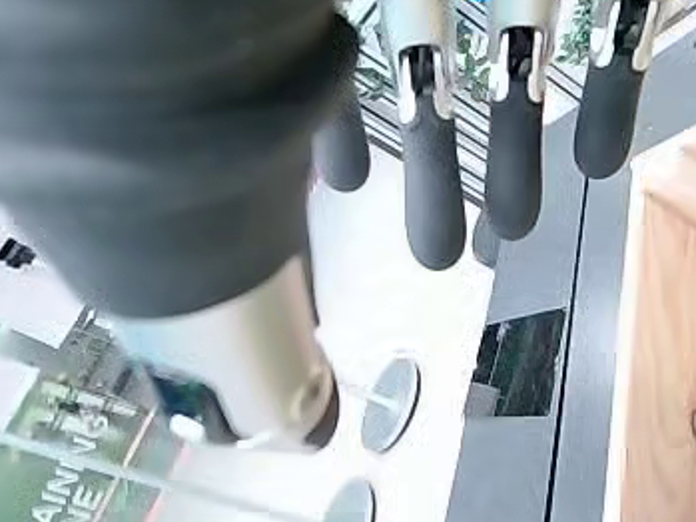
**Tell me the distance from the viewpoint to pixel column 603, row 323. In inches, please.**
23.3 in

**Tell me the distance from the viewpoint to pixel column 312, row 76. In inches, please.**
2.5 in

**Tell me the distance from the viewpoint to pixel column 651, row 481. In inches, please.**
11.8 in

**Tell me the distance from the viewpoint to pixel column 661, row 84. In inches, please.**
28.5 in

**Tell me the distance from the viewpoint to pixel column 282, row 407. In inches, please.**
3.5 in

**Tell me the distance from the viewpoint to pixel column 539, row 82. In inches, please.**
5.7 in

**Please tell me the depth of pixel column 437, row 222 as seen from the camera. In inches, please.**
6.3 in

